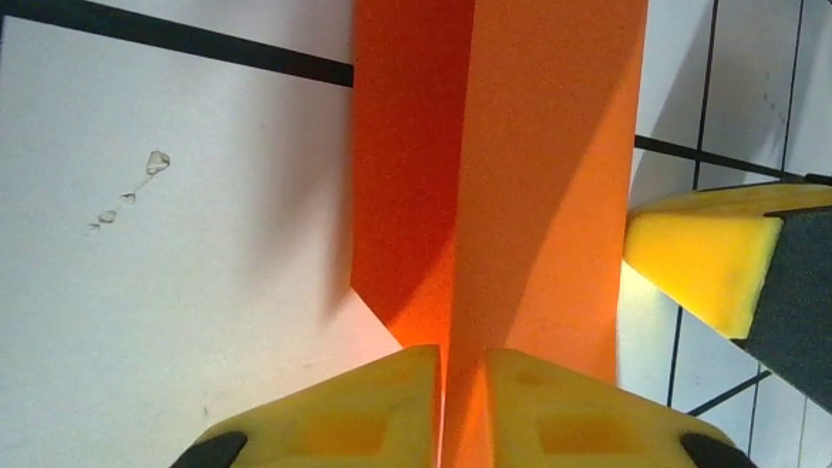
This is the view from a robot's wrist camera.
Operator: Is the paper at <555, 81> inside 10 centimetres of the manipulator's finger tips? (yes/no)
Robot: yes
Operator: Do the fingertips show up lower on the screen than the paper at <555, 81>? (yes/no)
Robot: yes
